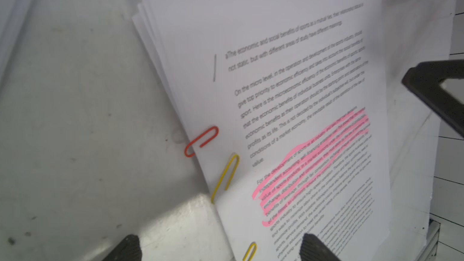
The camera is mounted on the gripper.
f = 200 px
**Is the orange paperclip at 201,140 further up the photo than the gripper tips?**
Yes.

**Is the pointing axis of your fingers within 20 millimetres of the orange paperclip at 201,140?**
No.

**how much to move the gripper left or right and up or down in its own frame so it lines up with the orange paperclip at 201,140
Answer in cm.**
left by 0.7 / up by 3.5

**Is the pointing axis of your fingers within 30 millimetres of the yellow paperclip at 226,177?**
Yes.

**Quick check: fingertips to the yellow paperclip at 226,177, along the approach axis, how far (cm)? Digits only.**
3.2

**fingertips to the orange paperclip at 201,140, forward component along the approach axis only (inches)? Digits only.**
1.2

